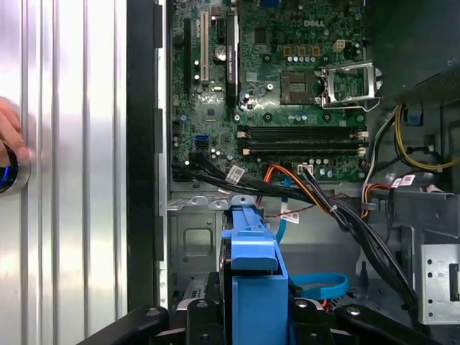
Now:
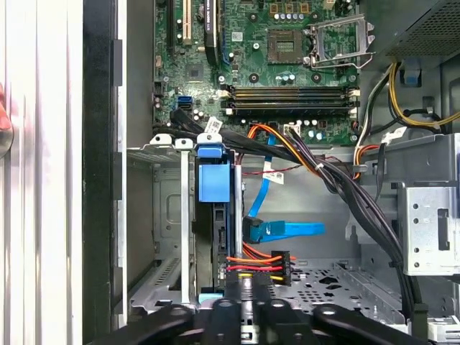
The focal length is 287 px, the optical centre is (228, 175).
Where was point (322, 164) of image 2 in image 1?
[335, 206]
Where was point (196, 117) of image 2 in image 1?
[213, 156]
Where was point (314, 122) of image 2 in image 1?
[325, 161]
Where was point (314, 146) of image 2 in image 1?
[324, 182]
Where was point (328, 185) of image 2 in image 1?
[340, 224]
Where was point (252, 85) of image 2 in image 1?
[266, 124]
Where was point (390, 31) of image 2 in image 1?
[399, 81]
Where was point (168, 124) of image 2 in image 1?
[186, 163]
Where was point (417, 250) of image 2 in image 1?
[430, 301]
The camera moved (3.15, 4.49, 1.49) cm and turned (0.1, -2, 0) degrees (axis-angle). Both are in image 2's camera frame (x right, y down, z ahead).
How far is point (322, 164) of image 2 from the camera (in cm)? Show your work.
Same point in image 1: (335, 206)
Lens distortion: small
Corrected for the turn = (335, 206) rotated by (-0.1, 2, 0) degrees = (347, 207)
Parallax in y = 207 - 164 = 43 px
Pixels from centre = 207 - 175 = 32 px
Depth = (focal length · move down - pixels from centre · move ahead) / parallax = (287 · 4.49 - 32 · 1.49) / 43 = (1288.63 - 47.68) / 43 = 1240.95 / 43 = 28.9 cm
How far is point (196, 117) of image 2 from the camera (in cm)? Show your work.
Same point in image 1: (213, 156)
Lens distortion: small
Corrected for the turn = (213, 156) rotated by (-0.1, 2, 0) degrees = (223, 157)
Parallax in y = 157 - 117 = 40 px
Pixels from centre = 157 - 175 = -18 px
Depth = (focal length · move down - pixels from centre · move ahead) / parallax = (287 · 4.49 - (-18) · 1.49) / 40 = (1288.63 - (-26.82)) / 40 = 1315.45 / 40 = 32.9 cm
